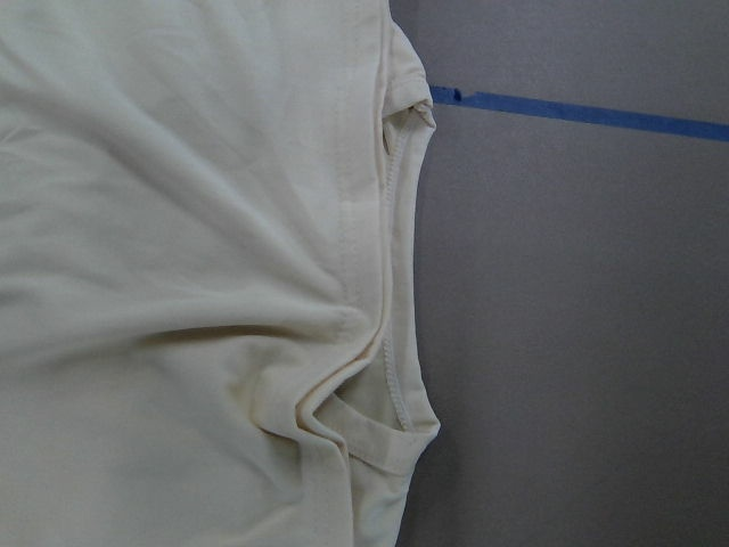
Tell me the distance from the viewpoint to the spot at (207,470). 22.9 cm
please estimate depth for the spot at (149,64) 27.5 cm
what depth is the spot at (596,491) at 24.1 cm
How far does the spot at (499,327) lie from the point of view of this shot? 25.7 cm
Depth estimate for the spot at (535,302), please. 26.1 cm
